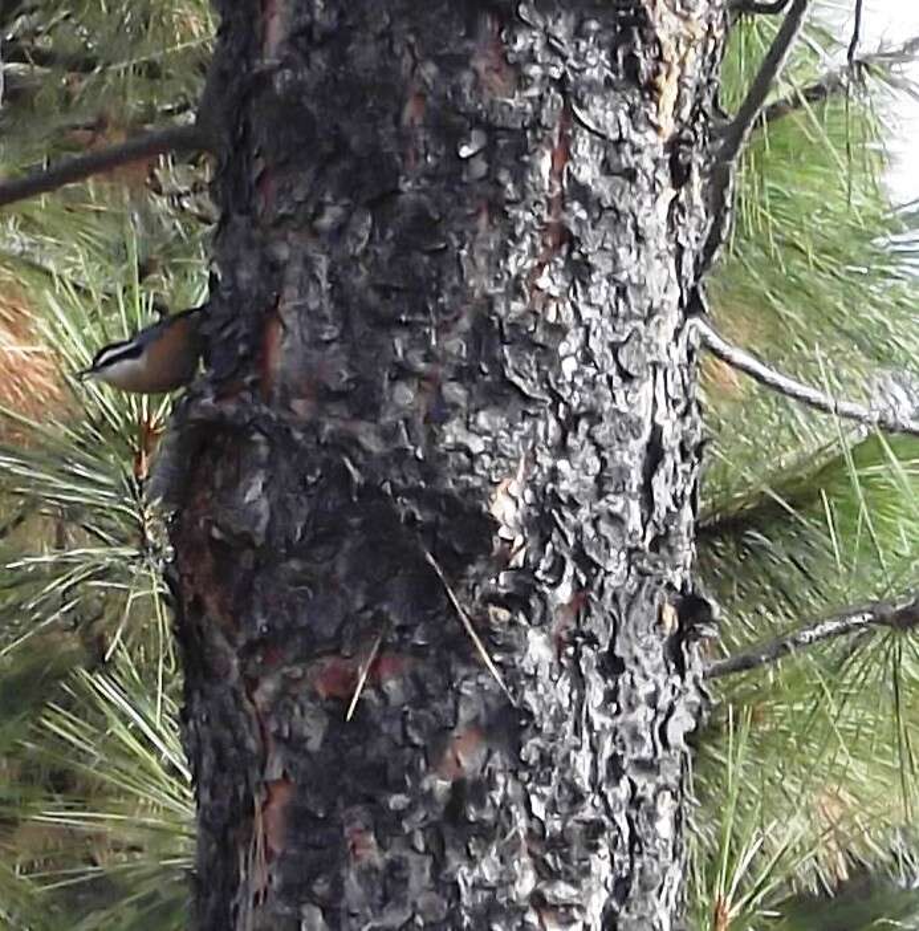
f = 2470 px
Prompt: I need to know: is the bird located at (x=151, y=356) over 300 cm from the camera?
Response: no

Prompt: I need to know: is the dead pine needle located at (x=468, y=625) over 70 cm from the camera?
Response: yes

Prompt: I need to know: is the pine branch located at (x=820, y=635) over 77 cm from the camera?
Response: yes

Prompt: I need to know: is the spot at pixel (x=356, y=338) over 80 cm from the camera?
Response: yes

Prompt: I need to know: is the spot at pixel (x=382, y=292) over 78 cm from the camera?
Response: yes

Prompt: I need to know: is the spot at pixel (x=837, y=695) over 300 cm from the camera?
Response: no

